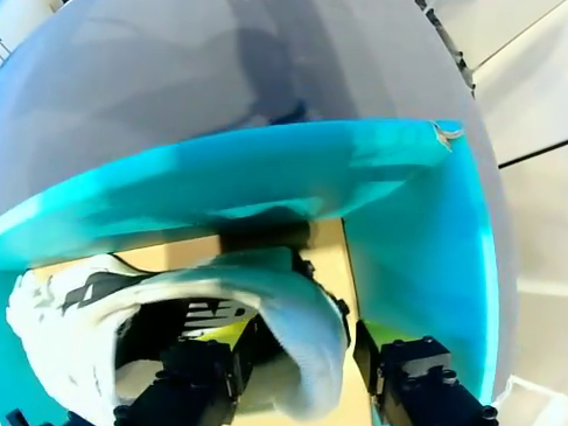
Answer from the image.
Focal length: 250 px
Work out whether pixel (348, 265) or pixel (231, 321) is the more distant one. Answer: It would be pixel (348, 265).
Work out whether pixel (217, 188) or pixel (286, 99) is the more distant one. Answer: It would be pixel (286, 99).
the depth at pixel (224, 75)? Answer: 213 millimetres.
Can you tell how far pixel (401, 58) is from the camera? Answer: The depth is 234 millimetres.
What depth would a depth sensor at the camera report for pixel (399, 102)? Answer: Close to 222 millimetres.
